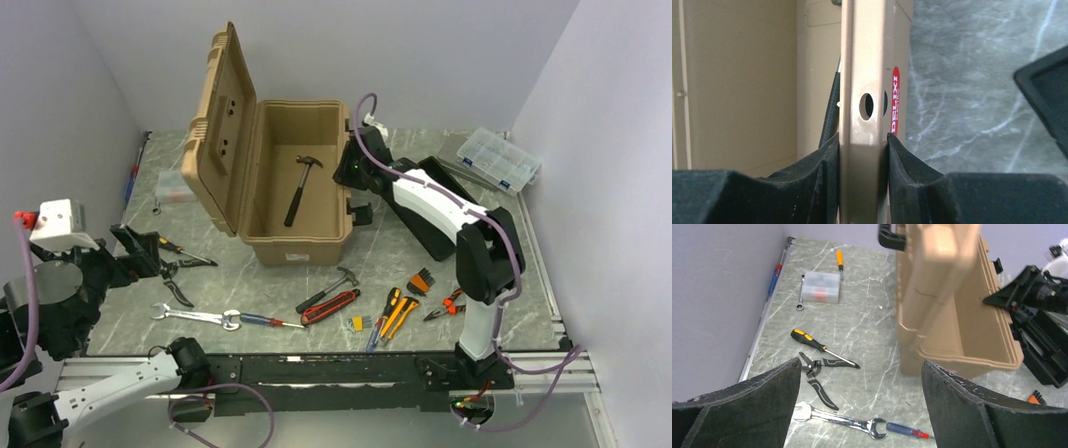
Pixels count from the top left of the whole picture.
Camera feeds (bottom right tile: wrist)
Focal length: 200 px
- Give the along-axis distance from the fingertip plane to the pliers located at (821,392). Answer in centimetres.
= 12.3
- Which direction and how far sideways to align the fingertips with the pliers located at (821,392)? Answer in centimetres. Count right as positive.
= -11.3
